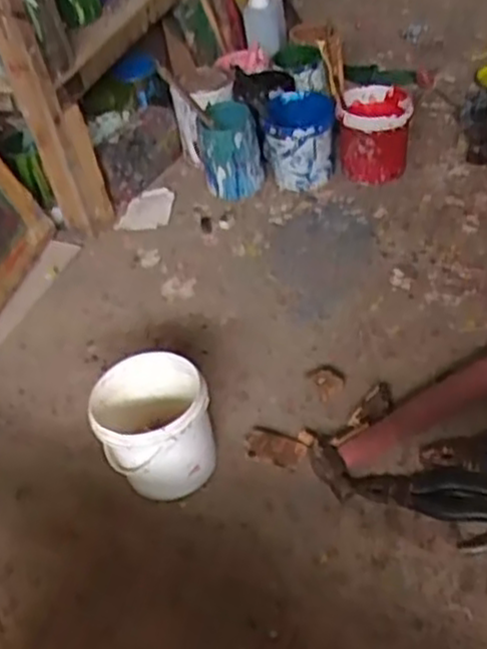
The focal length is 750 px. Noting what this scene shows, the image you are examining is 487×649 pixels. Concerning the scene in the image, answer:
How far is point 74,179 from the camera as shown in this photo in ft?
3.704

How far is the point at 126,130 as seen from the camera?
124.4cm

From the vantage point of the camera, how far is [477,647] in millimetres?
661

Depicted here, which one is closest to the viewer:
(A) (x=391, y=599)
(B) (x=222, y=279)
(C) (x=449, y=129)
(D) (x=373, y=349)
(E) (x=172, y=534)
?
(A) (x=391, y=599)

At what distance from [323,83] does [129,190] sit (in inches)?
14.64

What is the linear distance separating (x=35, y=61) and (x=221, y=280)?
38.0 cm

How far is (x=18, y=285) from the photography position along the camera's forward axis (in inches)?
44.84

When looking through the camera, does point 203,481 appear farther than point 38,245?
No

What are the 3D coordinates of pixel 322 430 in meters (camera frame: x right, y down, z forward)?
(0.093, 0.124, 0.869)

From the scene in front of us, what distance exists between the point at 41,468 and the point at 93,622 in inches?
8.19

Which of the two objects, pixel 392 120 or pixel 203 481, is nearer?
pixel 203 481

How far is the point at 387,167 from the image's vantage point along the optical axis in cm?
116.2

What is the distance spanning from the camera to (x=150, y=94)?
134.4 centimetres

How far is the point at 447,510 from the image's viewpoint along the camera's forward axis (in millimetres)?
759

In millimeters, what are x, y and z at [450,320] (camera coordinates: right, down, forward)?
(270, -5, 957)

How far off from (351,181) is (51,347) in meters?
0.522

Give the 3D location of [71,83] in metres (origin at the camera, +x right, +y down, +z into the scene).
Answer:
(-0.244, -0.346, 1.100)

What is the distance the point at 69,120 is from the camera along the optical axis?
3.590 feet

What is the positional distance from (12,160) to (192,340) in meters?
0.441

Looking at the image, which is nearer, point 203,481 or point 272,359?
point 203,481

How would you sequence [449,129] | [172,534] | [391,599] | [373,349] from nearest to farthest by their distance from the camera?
[391,599]
[172,534]
[373,349]
[449,129]

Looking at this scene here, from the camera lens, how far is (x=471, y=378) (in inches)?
32.83

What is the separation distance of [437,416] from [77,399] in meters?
0.453
